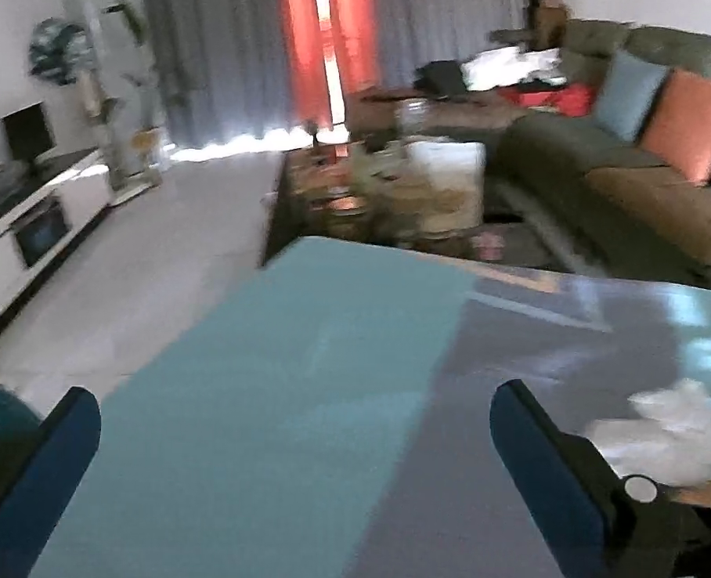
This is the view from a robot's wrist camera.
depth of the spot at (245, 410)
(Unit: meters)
I'd estimate 0.28 m.
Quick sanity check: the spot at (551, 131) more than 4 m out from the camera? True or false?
false
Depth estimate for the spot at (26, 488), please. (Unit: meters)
Looks like 0.06 m.
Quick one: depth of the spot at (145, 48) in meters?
It's 2.95 m away.
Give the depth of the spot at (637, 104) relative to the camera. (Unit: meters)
It's about 1.74 m away.
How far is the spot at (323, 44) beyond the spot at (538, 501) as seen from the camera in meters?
My estimate is 3.24 m.
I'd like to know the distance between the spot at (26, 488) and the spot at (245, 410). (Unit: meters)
They're about 0.22 m apart.
